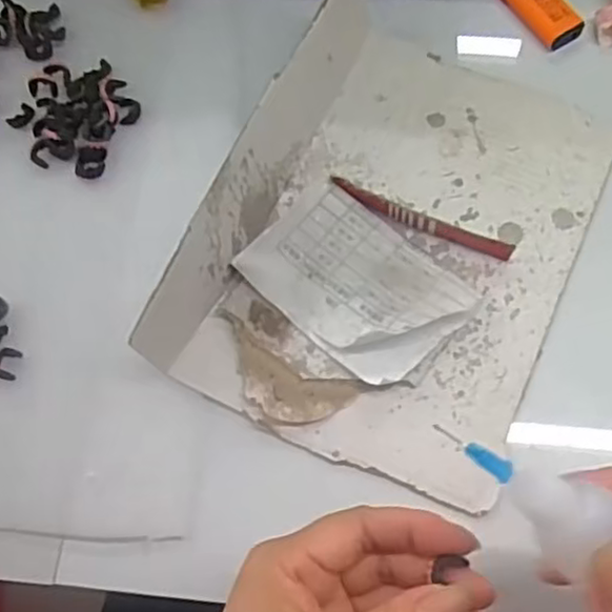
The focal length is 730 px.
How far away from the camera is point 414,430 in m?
0.349

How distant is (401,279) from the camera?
1.217ft

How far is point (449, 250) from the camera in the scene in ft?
1.251

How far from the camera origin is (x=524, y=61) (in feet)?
1.398

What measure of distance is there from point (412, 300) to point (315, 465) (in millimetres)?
94

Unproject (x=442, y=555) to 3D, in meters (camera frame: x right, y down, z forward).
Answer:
(0.051, 0.093, 0.274)

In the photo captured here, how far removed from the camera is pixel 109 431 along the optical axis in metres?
0.354

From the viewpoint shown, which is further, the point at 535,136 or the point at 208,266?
the point at 535,136

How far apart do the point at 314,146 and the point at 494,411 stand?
0.172m

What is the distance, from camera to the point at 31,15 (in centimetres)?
43.4

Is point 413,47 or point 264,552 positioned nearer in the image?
point 264,552

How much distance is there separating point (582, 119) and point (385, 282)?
15.4 cm

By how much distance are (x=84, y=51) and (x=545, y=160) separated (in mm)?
272

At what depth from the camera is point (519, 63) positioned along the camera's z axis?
425 millimetres

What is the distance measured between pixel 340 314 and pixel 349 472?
0.077 m

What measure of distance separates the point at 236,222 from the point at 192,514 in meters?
0.142

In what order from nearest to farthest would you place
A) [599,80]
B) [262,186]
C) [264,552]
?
[264,552], [262,186], [599,80]

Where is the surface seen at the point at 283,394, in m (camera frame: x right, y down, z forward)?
(-0.011, 0.043, 0.354)

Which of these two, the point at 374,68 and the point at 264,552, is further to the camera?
the point at 374,68

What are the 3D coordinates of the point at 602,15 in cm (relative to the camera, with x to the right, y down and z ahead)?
(17.3, -17.0, 42.3)

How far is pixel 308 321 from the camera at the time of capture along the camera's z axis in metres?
0.365

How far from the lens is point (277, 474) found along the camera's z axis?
0.344 metres

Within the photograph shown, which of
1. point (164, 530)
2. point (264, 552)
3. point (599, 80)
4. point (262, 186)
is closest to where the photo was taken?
point (264, 552)
